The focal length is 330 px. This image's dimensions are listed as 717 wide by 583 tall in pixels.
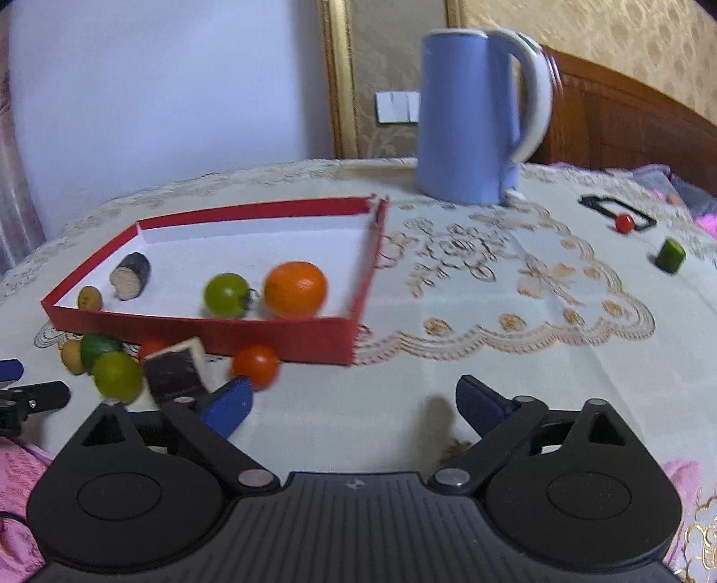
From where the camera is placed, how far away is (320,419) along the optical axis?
15.8cm

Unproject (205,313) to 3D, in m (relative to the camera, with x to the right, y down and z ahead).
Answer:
(-0.113, 0.012, 0.239)

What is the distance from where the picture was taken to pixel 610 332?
183mm

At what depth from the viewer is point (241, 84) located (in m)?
0.79

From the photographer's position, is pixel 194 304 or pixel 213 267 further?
pixel 213 267

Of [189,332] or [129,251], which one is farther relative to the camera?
[129,251]

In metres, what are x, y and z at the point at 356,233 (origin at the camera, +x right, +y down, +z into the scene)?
(0.003, -0.062, 0.321)

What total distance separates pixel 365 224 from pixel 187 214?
209 mm

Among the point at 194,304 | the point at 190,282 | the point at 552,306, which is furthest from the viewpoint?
the point at 190,282

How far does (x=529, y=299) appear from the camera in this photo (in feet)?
0.73

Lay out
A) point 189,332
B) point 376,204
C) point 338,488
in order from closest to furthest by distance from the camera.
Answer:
point 338,488, point 189,332, point 376,204

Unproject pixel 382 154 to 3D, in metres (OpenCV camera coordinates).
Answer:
(0.081, -0.399, 0.871)

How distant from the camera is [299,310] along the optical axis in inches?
8.24

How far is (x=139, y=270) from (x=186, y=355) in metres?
0.16

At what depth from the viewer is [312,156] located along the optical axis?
0.93 m

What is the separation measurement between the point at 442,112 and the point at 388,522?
413mm

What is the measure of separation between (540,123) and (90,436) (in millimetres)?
424

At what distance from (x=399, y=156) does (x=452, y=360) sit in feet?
2.69

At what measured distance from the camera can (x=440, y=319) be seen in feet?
0.70

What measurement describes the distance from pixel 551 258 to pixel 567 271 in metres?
0.02

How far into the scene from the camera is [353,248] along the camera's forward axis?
0.30 metres

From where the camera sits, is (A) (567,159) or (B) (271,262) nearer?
(B) (271,262)

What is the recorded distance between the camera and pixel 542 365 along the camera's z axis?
0.17 meters
